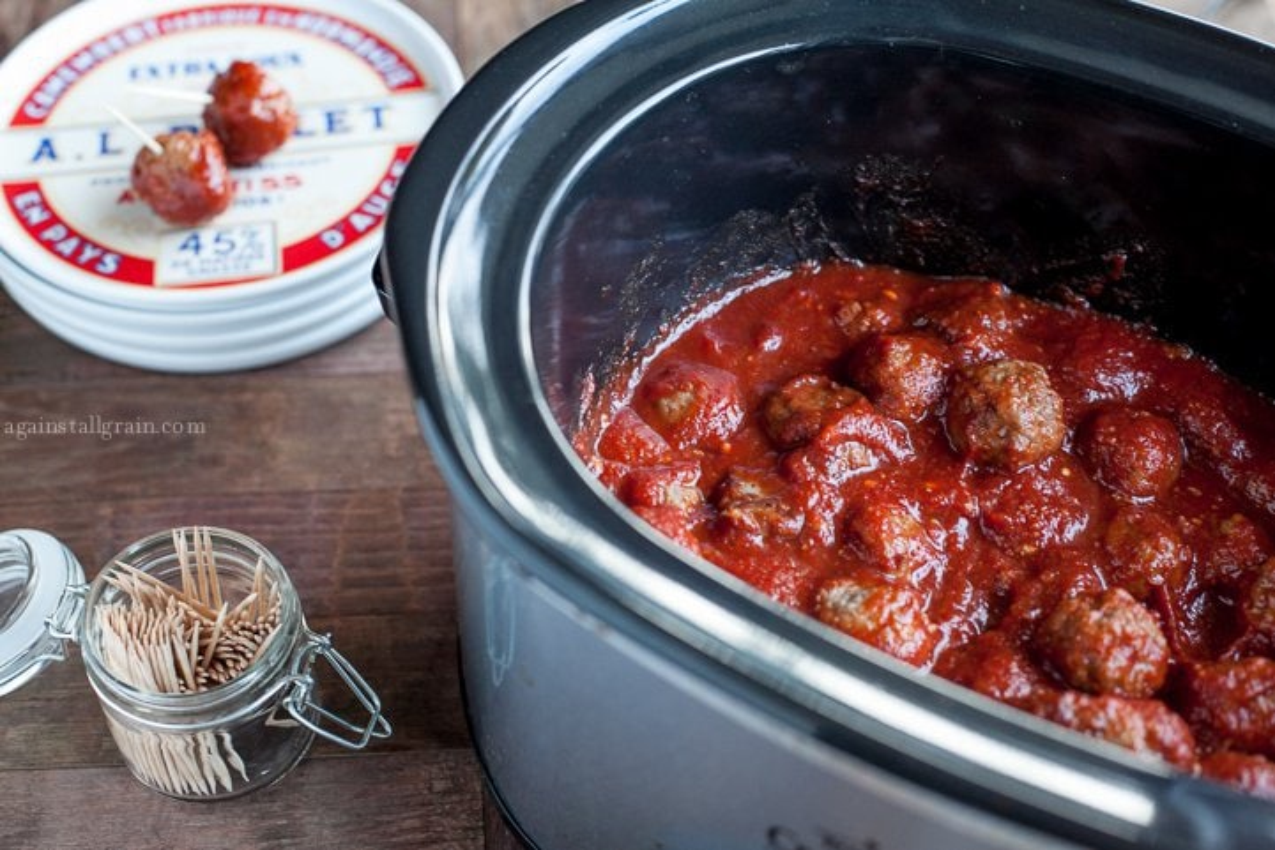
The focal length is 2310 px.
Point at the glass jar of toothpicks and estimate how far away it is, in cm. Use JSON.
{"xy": [209, 667], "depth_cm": 61.2}
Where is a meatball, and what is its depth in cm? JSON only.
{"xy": [1127, 725], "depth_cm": 53.1}
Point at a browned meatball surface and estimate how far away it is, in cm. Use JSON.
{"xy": [1106, 645], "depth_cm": 56.0}
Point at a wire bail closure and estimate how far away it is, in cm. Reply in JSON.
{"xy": [324, 716], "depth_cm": 64.8}
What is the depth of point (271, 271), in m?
0.723
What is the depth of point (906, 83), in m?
0.626
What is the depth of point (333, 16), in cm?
80.8
